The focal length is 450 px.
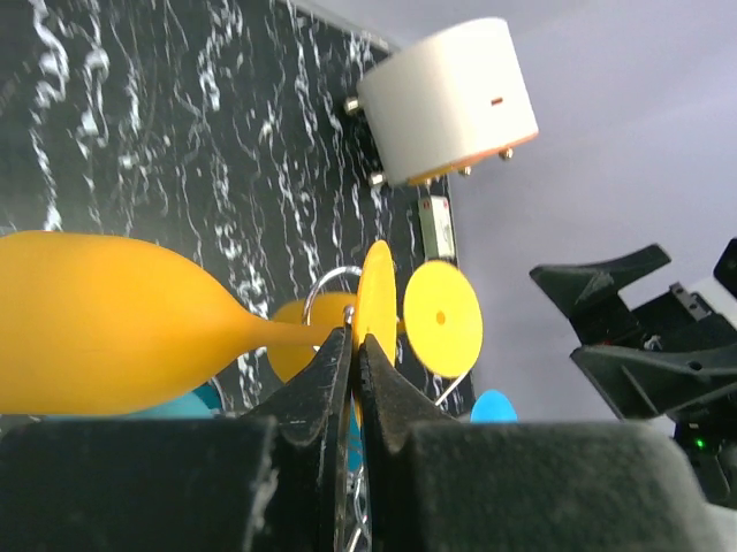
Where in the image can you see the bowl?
(184, 406)

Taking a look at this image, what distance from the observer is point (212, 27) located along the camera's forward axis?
1.882 feet

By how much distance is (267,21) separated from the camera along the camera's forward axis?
641 mm

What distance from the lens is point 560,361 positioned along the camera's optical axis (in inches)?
33.49

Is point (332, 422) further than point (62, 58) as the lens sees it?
No

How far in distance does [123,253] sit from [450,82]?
0.523 metres

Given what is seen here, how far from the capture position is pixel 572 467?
0.032m

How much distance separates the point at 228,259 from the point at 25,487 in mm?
543

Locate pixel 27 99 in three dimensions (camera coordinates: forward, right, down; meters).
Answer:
(0.419, -0.313, -0.169)

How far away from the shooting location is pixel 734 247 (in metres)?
0.353

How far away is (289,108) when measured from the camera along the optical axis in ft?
2.144

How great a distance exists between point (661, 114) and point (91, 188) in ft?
2.695

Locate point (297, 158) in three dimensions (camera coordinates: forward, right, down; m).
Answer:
(0.654, -0.090, -0.176)

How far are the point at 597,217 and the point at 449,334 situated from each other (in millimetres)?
632

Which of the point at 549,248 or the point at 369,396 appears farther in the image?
the point at 549,248

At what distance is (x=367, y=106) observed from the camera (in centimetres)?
69.3

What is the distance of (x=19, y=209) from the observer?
405 millimetres

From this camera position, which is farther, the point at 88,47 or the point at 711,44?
the point at 711,44
